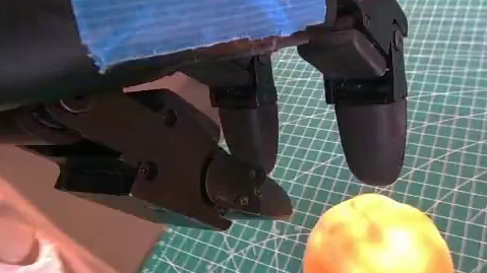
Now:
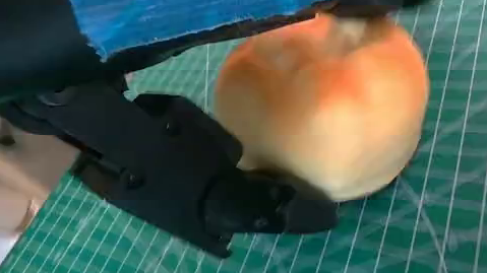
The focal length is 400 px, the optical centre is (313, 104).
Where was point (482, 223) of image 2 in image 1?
out of view
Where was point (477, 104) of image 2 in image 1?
[486, 258]
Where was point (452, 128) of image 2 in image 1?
out of view
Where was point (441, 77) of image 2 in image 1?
[461, 230]
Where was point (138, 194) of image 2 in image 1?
on the gripper
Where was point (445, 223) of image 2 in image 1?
out of view
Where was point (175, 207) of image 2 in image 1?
on the gripper
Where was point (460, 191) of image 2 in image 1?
out of view
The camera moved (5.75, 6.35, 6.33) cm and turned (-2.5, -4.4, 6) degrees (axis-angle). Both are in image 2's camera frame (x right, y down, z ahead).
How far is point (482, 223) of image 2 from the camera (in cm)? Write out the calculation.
Match in image 1: out of view, so can't triangulate
Estimated depth ≈ 12.1 cm
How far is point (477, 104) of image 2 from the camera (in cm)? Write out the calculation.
Match in image 1: (486, 258)
Lens distortion: small
Without the rotation = (486, 258) rotated by (2.5, 4.4, -6) degrees = (536, 223)
Disparity in y = 223 - 104 = 119 px
Pixels from centre = 223 - 104 = 119 px
Depth = (focal length * move down - pixels from centre * move ahead) / disparity = (400 * 6.35 - 119 * 6.33) / 119 = (2540 - 753.27) / 119 = 1786.73 / 119 = 15.0 cm
